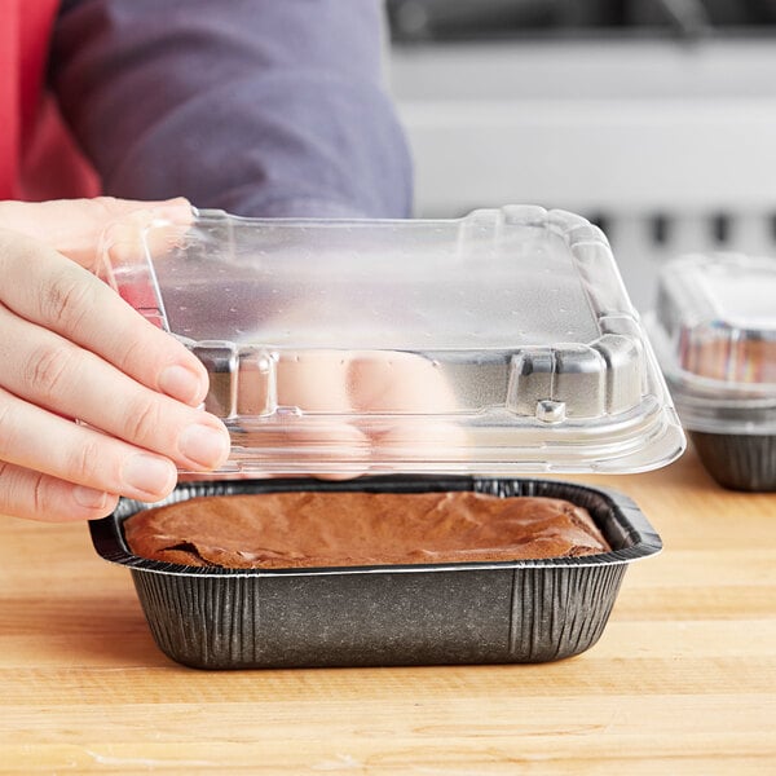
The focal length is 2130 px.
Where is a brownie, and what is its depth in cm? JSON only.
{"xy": [361, 530], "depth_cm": 57.0}
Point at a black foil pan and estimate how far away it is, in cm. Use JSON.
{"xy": [384, 592], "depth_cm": 53.2}
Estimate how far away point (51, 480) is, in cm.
54.5
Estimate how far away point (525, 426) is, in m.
0.543
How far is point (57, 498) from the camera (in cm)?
54.2
